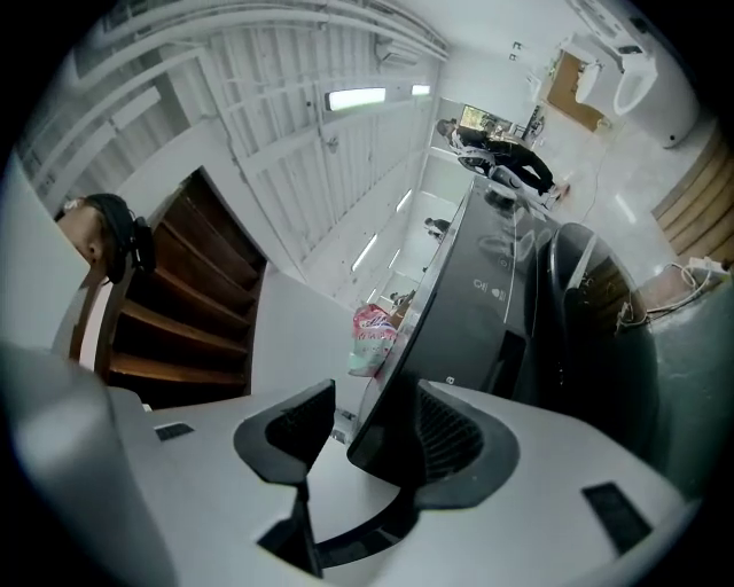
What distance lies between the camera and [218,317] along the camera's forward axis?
1.189 metres

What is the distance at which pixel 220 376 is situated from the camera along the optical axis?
3.643 ft

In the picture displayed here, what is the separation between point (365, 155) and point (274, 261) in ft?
8.407

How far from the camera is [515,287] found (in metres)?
0.193

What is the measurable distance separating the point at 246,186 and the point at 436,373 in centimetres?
179.1

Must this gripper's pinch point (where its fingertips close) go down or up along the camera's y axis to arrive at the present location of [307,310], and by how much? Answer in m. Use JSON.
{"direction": "down", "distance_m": 0.128}

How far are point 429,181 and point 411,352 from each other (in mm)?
7105

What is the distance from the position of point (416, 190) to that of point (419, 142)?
1.784 m

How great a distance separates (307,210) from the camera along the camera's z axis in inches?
90.07

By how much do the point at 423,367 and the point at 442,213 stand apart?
702.6 cm

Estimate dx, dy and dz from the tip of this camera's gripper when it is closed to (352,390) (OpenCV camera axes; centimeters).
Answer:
(-16.5, 88.1, 143.3)

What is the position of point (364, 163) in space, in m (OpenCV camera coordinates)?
(-0.121, -2.471, 2.826)

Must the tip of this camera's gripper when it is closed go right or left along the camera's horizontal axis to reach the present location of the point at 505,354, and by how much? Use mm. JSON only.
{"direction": "right", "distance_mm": 157}

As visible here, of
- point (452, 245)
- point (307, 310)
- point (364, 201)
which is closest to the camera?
point (452, 245)

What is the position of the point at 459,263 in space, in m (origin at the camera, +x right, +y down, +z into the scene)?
(0.117, -0.040, 0.212)

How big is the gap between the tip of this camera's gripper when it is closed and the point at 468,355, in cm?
12.4

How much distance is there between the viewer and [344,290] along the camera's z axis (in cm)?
477.4

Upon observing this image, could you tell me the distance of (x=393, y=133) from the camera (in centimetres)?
301.4

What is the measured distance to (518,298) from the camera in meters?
0.185

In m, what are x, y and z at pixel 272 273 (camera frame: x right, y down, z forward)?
(-1.216, -0.252, 1.973)

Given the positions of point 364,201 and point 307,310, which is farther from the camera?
point 364,201

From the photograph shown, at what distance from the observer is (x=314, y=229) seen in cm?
265.6

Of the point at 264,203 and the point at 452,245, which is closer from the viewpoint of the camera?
the point at 452,245

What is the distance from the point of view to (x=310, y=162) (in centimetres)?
183.7

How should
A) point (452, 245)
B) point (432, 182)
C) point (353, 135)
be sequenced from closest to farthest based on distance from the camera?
1. point (452, 245)
2. point (353, 135)
3. point (432, 182)

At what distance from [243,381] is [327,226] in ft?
8.612

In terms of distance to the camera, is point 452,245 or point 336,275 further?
point 336,275
